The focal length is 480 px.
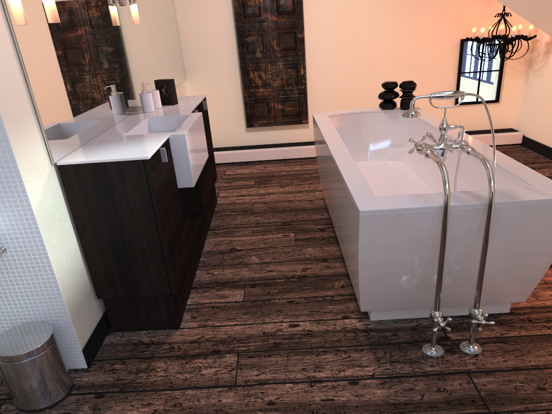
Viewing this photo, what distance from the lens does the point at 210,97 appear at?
4.91 meters

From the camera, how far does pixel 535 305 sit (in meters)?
2.26

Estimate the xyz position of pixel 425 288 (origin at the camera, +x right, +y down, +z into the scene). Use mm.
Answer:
(633, 263, 2022)

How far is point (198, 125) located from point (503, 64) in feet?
11.8

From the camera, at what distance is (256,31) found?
4.62 metres

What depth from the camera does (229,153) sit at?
4909mm

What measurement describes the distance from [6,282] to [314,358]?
49.8 inches

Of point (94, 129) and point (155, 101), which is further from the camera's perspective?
point (155, 101)

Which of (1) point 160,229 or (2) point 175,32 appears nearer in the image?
(1) point 160,229

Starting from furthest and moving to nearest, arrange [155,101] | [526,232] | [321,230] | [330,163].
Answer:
[321,230] → [155,101] → [330,163] → [526,232]

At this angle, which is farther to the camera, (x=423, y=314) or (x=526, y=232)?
(x=423, y=314)

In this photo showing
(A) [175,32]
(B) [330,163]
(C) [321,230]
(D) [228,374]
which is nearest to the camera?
(D) [228,374]

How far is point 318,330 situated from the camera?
2.20m

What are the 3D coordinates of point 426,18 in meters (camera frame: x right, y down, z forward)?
(1.46, -2.01, 4.64)

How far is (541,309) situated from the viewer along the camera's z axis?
87.8 inches

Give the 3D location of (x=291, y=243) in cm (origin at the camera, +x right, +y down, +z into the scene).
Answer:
(10, 11, 307)

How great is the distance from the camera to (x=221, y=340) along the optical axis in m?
2.18

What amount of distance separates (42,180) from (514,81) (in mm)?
4712

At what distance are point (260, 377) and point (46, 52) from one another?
155cm

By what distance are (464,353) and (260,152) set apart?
3.33 meters

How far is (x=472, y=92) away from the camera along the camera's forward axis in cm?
491

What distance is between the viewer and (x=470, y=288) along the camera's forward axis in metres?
2.03

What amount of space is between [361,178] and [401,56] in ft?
10.5
